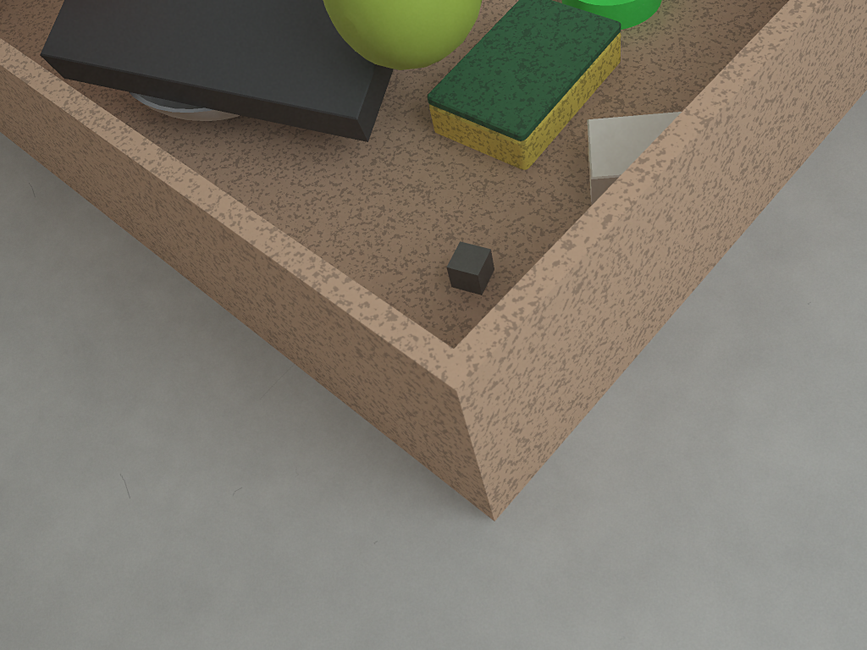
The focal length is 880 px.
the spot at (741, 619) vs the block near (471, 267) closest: The spot at (741, 619).
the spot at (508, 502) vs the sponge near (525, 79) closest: The spot at (508, 502).
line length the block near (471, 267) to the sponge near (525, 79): 12.6 centimetres.
